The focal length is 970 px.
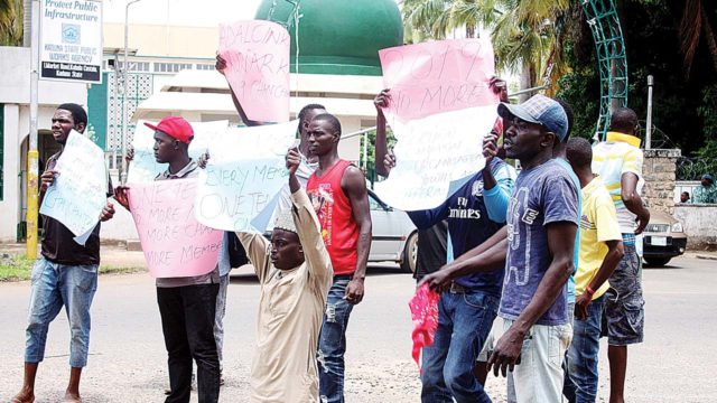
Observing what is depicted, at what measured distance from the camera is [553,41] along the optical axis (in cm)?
2867

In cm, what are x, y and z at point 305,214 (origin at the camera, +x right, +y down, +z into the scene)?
(-25, 6, 457)

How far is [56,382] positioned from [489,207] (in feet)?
12.3

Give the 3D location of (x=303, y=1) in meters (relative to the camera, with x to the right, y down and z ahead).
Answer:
(-1.66, -5.97, 28.95)

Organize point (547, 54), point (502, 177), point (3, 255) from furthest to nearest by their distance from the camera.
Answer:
1. point (547, 54)
2. point (3, 255)
3. point (502, 177)

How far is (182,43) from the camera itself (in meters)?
75.3

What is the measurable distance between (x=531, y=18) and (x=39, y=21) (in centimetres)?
1553

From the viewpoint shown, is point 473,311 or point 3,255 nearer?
point 473,311

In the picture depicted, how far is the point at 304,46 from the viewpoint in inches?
1118

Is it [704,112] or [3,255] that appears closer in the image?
[3,255]

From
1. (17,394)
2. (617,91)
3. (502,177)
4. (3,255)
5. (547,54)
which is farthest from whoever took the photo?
(547,54)

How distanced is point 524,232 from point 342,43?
81.1 feet

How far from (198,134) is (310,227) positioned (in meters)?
2.10

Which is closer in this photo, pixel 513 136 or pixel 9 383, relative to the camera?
pixel 513 136

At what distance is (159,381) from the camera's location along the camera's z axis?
7.11 meters

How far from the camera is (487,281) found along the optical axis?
4957mm

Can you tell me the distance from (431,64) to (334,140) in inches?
27.9

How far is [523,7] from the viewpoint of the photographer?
83.5 feet

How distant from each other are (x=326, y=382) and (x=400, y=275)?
1006 centimetres

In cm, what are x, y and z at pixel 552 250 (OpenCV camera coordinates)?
(80, 20, 399)

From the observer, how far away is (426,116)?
17.7 ft

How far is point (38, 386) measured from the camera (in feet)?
22.5

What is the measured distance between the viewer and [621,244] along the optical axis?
5449 mm
